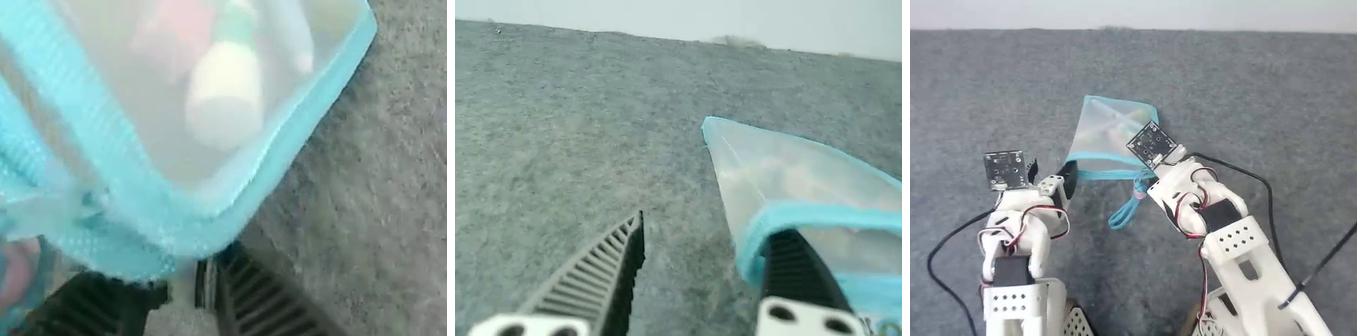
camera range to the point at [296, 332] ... 9.6 centimetres
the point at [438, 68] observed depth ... 26.4 centimetres
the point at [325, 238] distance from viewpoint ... 22.5 centimetres
